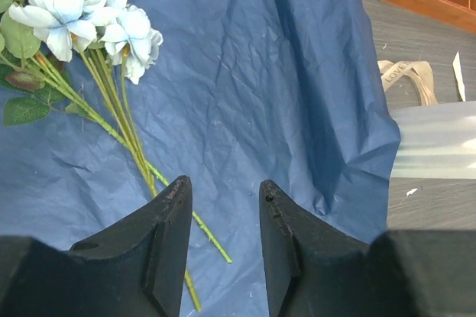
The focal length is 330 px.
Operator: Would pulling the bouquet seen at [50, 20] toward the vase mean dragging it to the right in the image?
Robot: yes
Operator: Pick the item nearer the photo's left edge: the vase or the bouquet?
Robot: the bouquet
